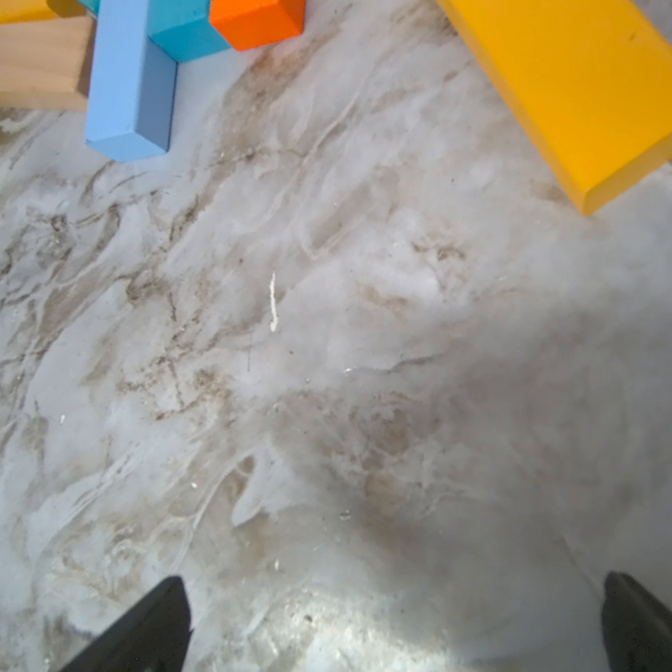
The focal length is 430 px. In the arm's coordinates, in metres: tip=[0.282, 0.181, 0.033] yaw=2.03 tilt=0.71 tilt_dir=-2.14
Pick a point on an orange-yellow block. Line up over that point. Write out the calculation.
Orange-yellow block: at (577, 80)
Where the gripper would land: (432, 569)
Gap right in the picture ≈ 0.040 m
Gap up in the picture ≈ 0.108 m
Picture right, in the arm's axes = (cos(yaw), sin(yaw)) = (cos(2.03), sin(2.03)) = (-0.443, 0.896)
Picture up, in the arm's axes = (-sin(yaw), cos(yaw)) = (-0.896, -0.443)
Move = gap right * picture right + gap up * picture up = 0.040 * (-0.443, 0.896) + 0.108 * (-0.896, -0.443) = (-0.114, -0.012) m
New position = tip + move = (0.282, 0.181) + (-0.114, -0.012) = (0.168, 0.169) m
Distance to move = sqrt((-0.114)^2 + (-0.012)^2) = 0.115 m
Lined up before moving (within 0.02 m)? 0.115 >= 0.02, so no
